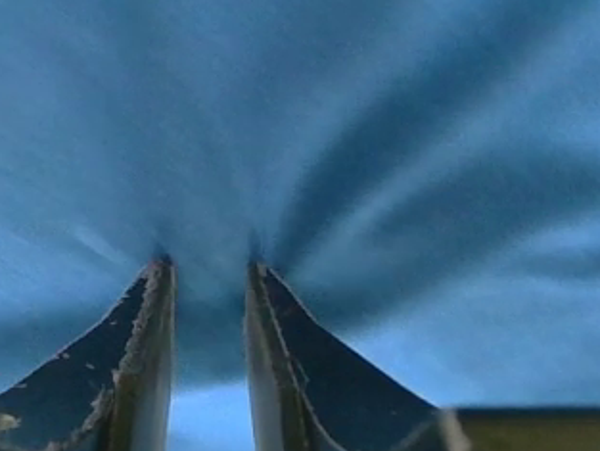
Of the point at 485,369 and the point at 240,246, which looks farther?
the point at 485,369

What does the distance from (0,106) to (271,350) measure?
0.062 metres

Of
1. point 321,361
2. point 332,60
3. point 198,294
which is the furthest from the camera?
point 198,294

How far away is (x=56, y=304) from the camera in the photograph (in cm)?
14.9

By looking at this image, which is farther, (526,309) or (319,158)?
(526,309)

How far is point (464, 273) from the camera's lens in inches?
6.30

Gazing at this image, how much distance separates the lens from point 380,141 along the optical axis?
0.459 feet

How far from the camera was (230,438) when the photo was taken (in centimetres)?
17.8

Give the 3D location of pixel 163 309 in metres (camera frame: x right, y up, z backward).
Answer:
(-0.025, -0.015, -0.135)

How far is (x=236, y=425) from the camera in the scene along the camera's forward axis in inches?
6.92

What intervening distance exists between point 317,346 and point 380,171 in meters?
0.051

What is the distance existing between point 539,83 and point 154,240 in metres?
0.077

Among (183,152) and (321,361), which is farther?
(183,152)

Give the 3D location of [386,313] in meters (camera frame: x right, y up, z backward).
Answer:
(0.018, -0.019, -0.164)

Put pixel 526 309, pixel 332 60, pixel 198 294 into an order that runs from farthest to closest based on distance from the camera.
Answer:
1. pixel 526 309
2. pixel 198 294
3. pixel 332 60

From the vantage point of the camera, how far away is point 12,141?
0.419ft

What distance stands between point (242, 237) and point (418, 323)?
0.047 meters

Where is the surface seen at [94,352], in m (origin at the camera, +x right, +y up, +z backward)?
(-0.027, -0.017, -0.097)

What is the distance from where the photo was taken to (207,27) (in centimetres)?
12.4

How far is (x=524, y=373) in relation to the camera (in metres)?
0.191

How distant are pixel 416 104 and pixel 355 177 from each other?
18 mm

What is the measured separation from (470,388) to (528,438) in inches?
6.31

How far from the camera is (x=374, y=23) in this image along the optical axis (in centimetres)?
12.8
